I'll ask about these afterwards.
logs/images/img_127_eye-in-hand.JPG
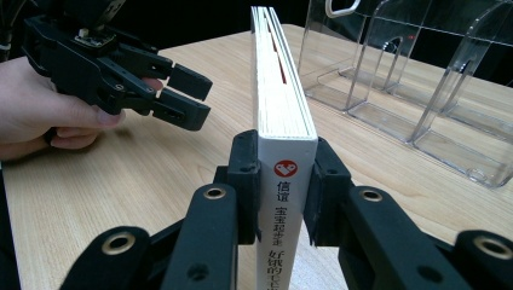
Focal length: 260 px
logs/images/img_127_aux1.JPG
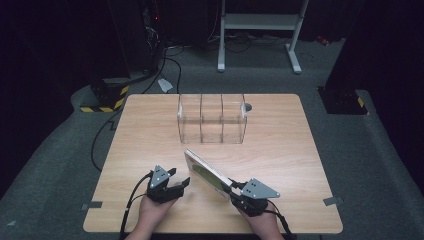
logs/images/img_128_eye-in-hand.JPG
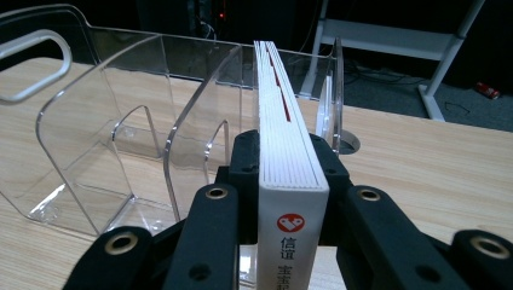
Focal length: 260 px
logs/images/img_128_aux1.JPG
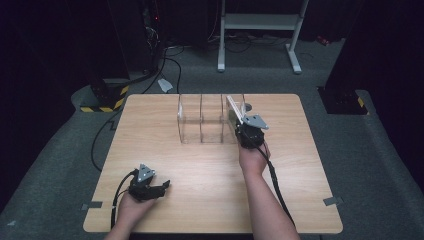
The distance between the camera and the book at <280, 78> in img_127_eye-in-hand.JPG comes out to 100 mm.
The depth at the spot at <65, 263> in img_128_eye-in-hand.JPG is 206 mm.
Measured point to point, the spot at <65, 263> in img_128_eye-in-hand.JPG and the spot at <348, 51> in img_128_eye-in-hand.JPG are 1984 mm apart.
